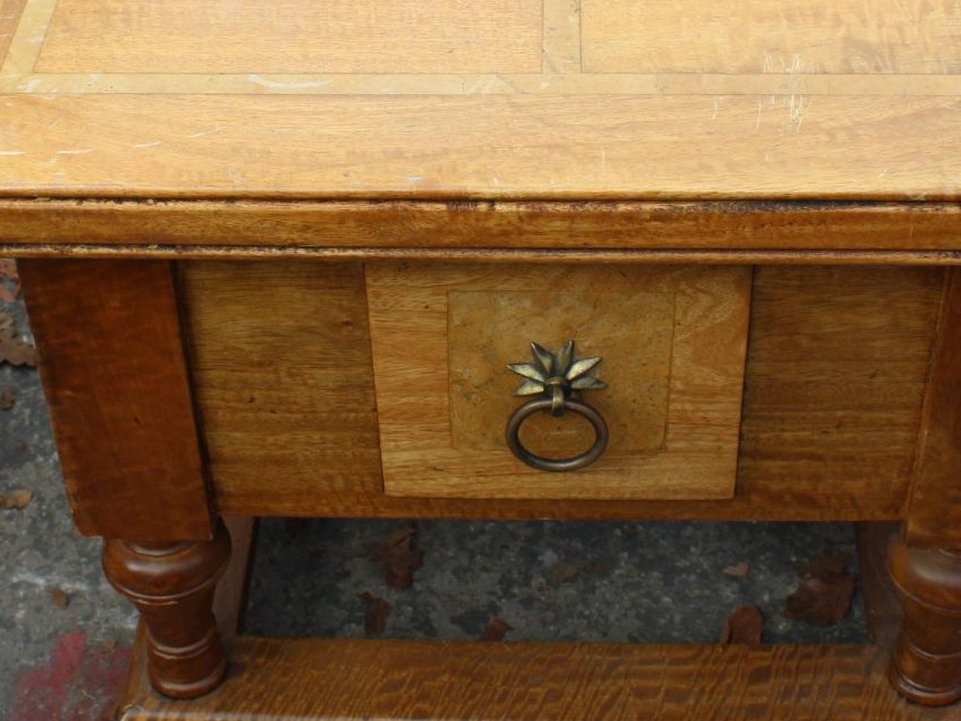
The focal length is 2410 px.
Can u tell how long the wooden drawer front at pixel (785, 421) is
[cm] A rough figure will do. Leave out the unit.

32

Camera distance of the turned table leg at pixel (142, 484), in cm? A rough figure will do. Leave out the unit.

108

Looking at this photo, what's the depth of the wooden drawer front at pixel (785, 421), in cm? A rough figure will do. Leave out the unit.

106

